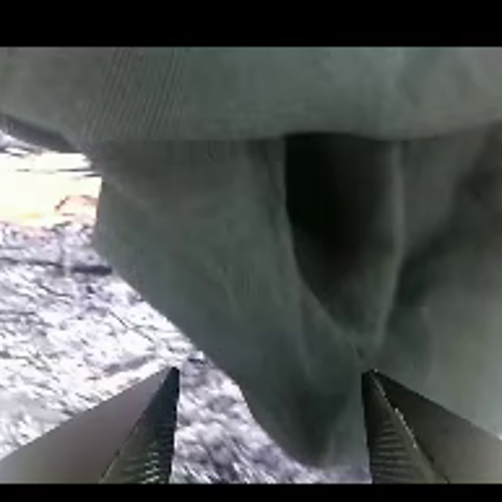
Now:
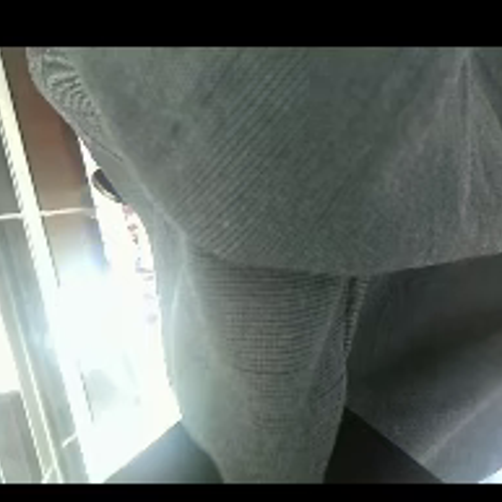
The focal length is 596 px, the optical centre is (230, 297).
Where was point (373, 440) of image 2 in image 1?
on the gripper
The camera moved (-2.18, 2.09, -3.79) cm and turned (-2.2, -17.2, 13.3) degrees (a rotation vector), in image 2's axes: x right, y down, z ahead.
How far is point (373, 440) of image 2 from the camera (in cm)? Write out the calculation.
Match in image 1: it moves with the camera, so can't triangulate
Depth ≈ 11.5 cm
